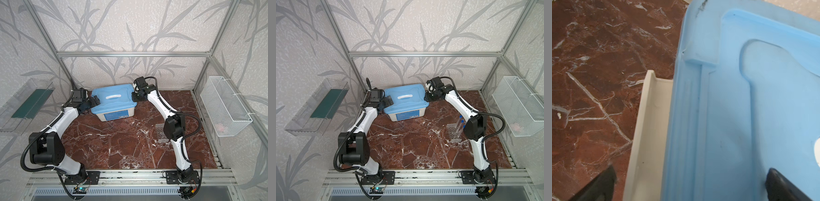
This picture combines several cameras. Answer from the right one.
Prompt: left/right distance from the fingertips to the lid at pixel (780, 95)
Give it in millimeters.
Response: right by 72 mm

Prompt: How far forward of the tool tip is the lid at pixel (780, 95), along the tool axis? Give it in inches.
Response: about 1.7 in

